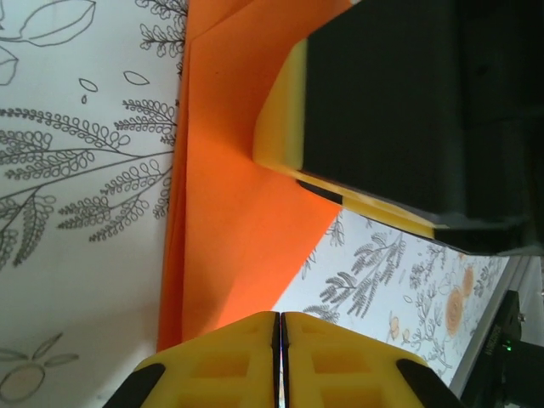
the spot at pixel (x=62, y=171) distance from lens (inches)	3.2
the spot at pixel (x=137, y=301) or the spot at pixel (x=376, y=97) in front	spot at pixel (x=376, y=97)
est. distance the spot at pixel (x=292, y=280) to the spot at pixel (x=62, y=171) (inches)	3.7
